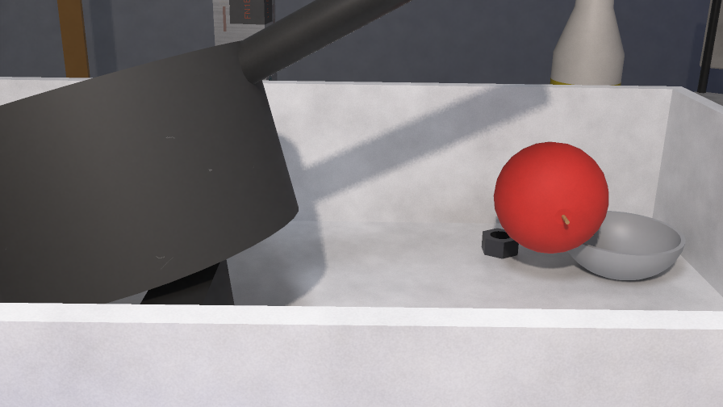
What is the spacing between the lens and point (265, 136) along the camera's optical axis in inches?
14.99

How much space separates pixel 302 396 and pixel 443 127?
1.305ft

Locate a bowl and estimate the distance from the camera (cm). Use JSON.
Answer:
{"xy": [630, 241], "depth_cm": 57.3}

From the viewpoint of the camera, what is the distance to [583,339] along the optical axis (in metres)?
0.232

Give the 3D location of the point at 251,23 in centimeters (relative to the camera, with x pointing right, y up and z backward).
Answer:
(-9.2, 15.1, -62.4)

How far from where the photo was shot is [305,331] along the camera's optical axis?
23.1 centimetres

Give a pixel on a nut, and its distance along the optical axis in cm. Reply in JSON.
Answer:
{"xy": [499, 244], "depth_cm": 56.4}

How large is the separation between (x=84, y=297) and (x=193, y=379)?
12.1 centimetres

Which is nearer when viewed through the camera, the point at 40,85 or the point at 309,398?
the point at 309,398

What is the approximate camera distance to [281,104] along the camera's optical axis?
60.0 centimetres

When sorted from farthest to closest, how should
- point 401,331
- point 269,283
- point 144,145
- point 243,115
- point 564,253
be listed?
1. point 564,253
2. point 269,283
3. point 243,115
4. point 144,145
5. point 401,331

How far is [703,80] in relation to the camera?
2.499 meters

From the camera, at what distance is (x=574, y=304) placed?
497mm

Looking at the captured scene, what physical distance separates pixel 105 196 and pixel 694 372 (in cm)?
24.0

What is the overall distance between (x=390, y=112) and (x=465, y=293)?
0.558 ft

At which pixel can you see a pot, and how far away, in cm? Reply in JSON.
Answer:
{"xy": [153, 165], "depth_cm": 32.9}

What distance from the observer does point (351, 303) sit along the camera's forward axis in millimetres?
495

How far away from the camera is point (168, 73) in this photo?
0.330 m

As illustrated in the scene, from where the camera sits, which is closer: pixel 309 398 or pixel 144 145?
pixel 309 398

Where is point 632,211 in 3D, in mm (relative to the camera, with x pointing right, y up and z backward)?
(229, -6, -632)
